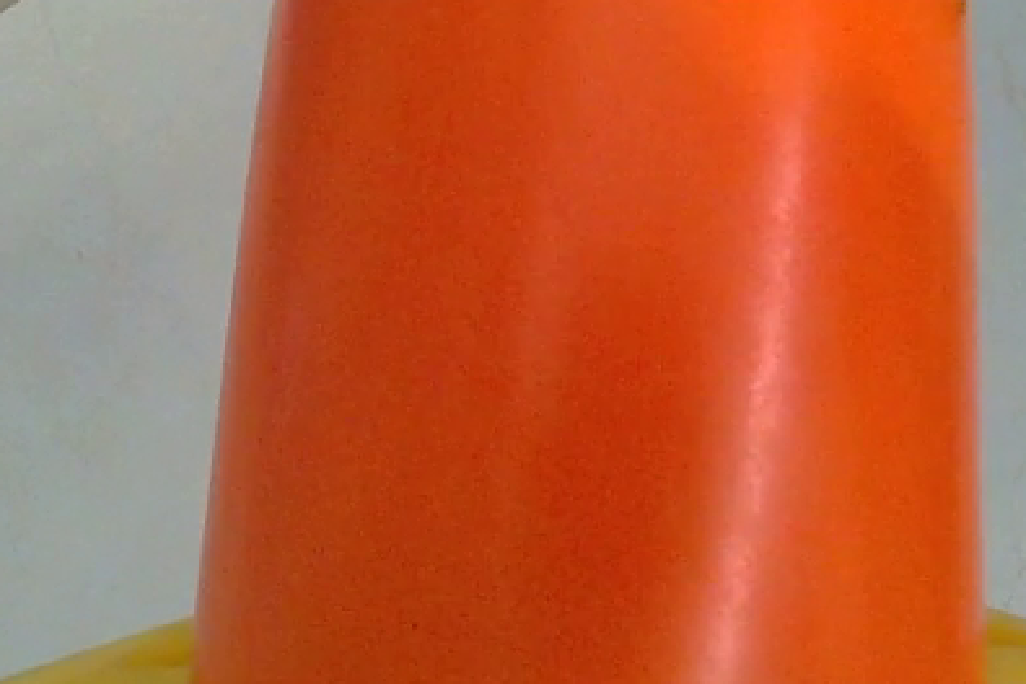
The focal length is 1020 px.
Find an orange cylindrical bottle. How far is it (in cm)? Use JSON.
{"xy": [589, 576], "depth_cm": 5.2}
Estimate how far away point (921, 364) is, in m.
0.061
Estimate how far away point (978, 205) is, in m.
0.363
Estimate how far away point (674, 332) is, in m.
0.055
